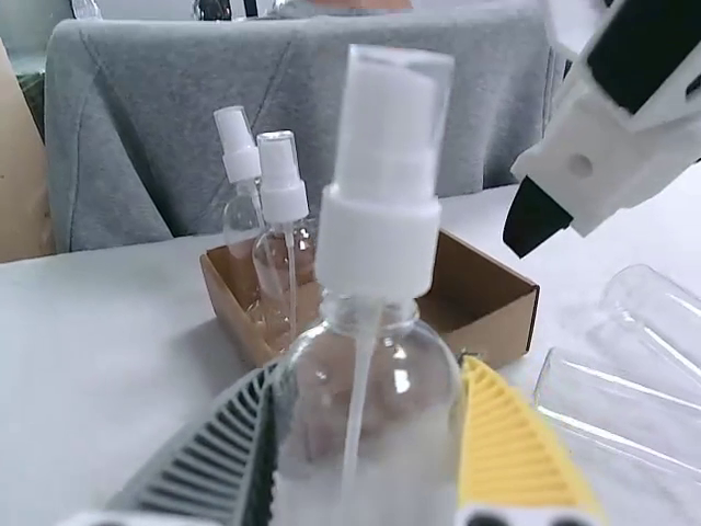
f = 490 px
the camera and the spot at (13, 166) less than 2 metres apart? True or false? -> True.
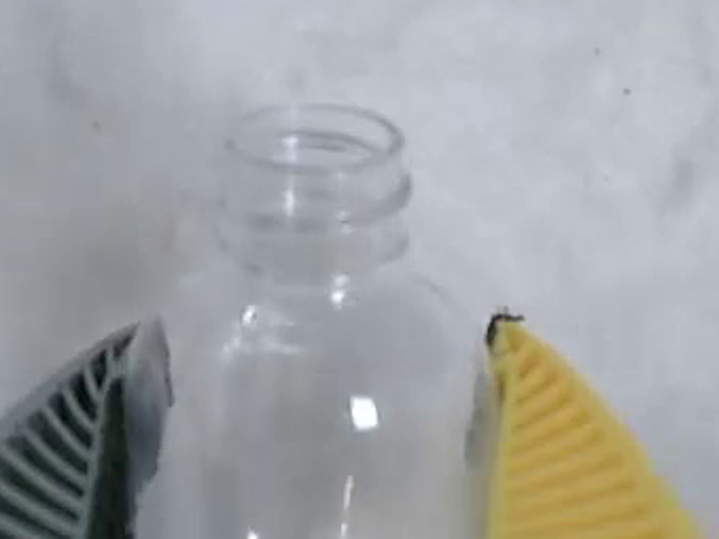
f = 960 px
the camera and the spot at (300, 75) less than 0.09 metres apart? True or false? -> False.
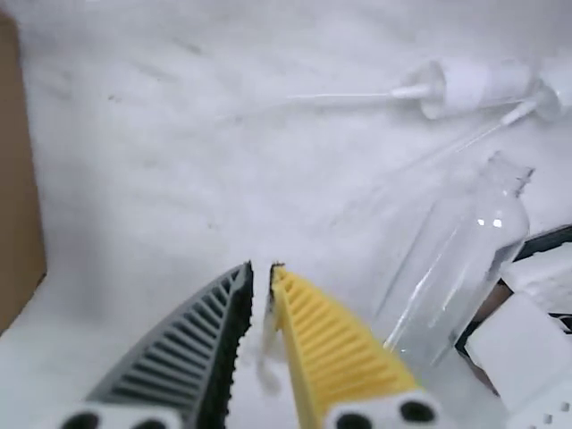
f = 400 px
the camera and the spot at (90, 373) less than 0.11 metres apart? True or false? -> False.
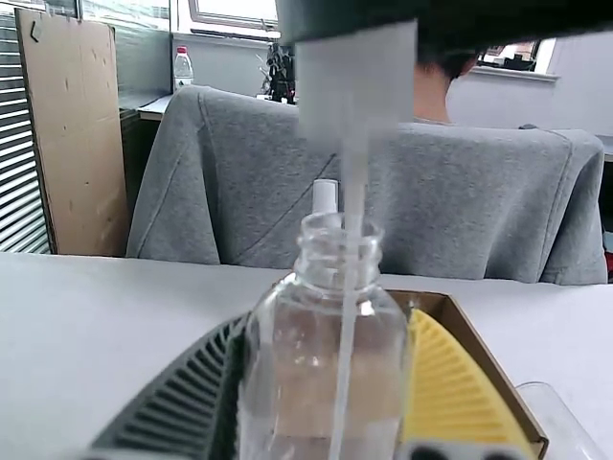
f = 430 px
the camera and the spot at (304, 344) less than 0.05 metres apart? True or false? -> False.
